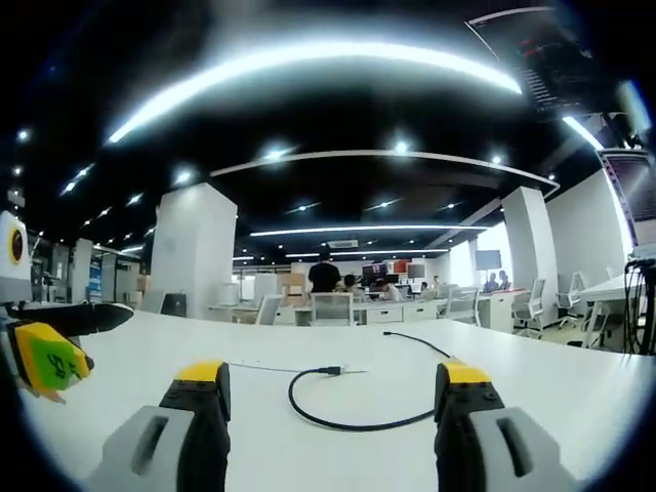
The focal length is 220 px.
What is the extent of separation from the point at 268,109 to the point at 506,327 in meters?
4.159

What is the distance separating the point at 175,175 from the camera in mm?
2969

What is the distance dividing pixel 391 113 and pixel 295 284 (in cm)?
277.2

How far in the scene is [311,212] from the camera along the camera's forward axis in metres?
5.051

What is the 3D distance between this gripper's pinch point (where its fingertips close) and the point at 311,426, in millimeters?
159

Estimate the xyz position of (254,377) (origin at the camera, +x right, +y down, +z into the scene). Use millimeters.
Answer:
(-144, 225, 352)

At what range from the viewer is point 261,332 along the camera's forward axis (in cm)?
85.6

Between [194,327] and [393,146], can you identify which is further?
[393,146]

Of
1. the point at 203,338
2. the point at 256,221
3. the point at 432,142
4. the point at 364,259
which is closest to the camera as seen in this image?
the point at 203,338

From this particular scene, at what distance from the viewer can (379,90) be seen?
1.840 meters

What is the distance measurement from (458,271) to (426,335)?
5.926m

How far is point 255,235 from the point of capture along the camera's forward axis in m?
5.380

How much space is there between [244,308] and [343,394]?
2325mm

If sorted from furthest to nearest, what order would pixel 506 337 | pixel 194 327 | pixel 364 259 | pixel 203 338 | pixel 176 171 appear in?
1. pixel 364 259
2. pixel 176 171
3. pixel 194 327
4. pixel 203 338
5. pixel 506 337

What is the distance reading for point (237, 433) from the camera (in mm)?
167

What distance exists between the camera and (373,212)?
5161 mm

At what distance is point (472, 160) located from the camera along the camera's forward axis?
2.486m

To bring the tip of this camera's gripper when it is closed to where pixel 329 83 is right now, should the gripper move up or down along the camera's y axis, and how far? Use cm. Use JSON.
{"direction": "up", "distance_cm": 196.3}

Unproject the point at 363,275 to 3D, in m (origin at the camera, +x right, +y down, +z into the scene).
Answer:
(0.816, 0.376, 5.321)

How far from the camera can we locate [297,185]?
386.0 cm

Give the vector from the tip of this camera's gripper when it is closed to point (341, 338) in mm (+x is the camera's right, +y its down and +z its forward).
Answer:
(29, 221, 598)

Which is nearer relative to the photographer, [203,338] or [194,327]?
[203,338]

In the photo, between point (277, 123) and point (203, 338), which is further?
point (277, 123)

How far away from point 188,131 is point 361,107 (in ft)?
7.661

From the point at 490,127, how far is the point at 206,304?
15.638 ft

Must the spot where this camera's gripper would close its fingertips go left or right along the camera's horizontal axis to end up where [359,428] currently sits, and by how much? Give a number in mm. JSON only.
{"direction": "right", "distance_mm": 21}

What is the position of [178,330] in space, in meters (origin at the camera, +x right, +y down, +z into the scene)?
(-0.641, 0.298, 0.717)
